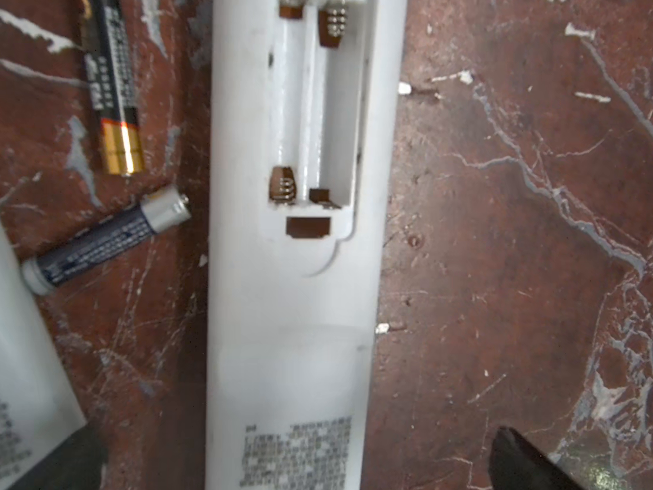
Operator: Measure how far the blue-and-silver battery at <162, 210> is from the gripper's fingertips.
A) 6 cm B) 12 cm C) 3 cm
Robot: A
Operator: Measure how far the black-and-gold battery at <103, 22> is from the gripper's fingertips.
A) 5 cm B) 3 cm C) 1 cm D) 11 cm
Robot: D
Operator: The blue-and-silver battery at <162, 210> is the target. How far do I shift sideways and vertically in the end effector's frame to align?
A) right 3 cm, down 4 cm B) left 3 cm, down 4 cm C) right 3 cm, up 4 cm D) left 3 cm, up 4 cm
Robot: D
